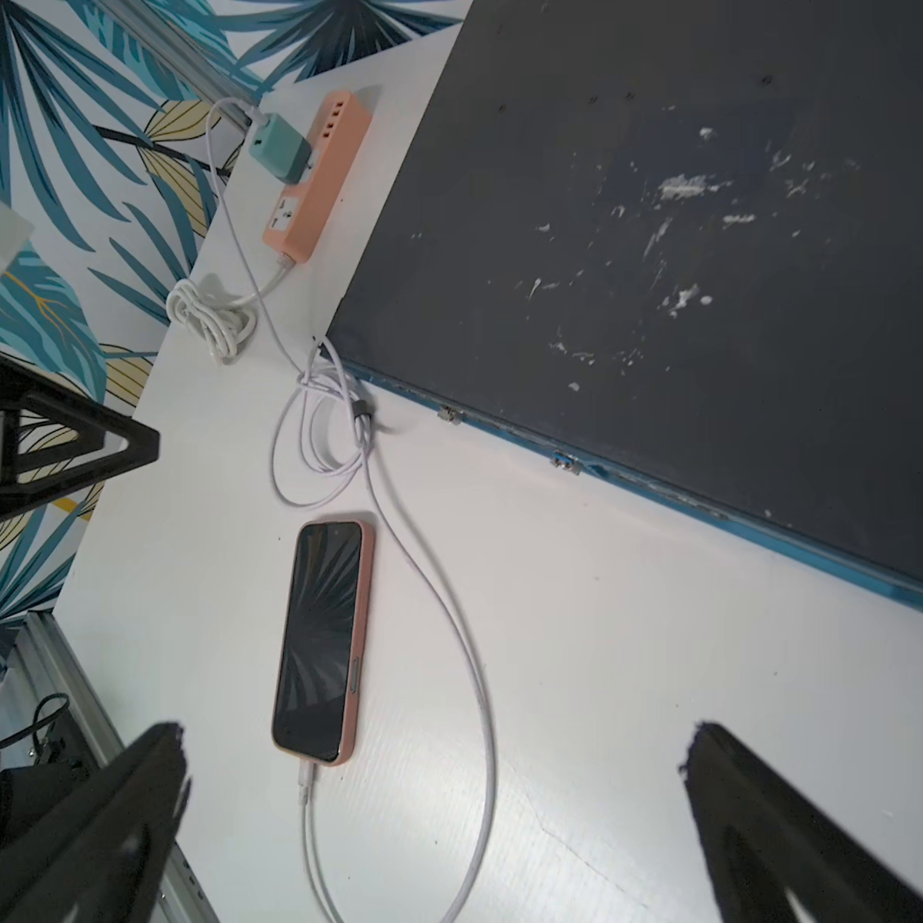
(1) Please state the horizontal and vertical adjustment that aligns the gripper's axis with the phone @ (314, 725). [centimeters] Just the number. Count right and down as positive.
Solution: -8.1, 21.8
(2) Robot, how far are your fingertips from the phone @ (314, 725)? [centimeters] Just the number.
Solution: 29.0
